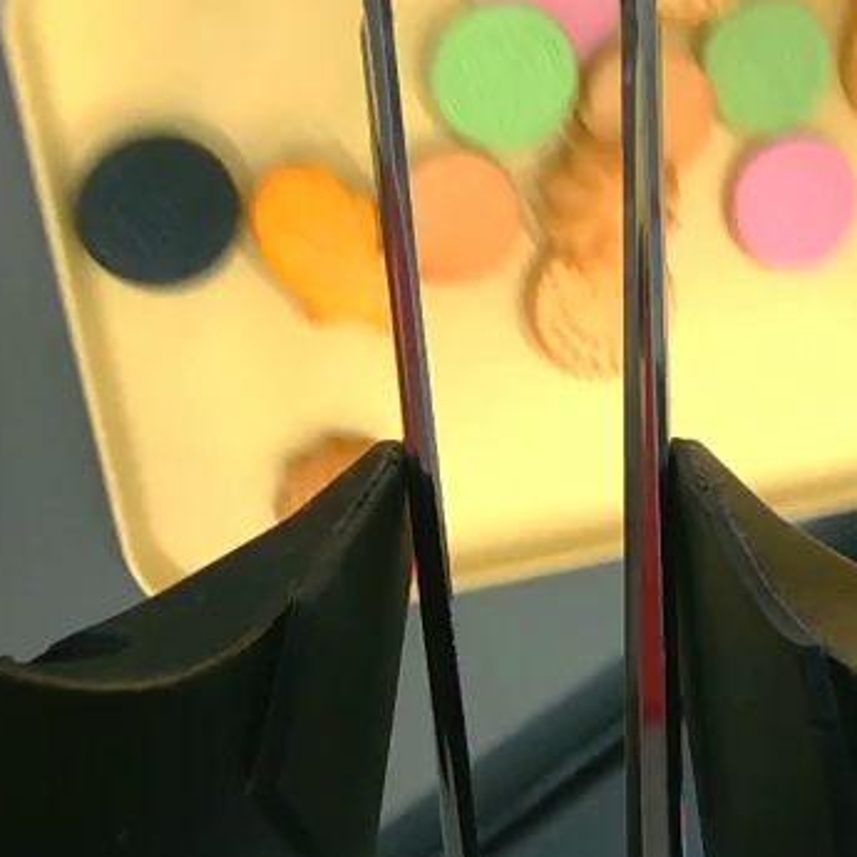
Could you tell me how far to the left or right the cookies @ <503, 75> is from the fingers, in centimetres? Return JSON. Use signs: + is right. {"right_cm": -1.1}
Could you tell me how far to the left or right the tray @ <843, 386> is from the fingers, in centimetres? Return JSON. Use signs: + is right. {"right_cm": 10.8}
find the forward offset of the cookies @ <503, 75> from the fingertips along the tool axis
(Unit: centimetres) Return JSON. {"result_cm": 16.5}
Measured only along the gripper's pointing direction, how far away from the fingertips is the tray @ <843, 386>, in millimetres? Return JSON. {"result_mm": 128}
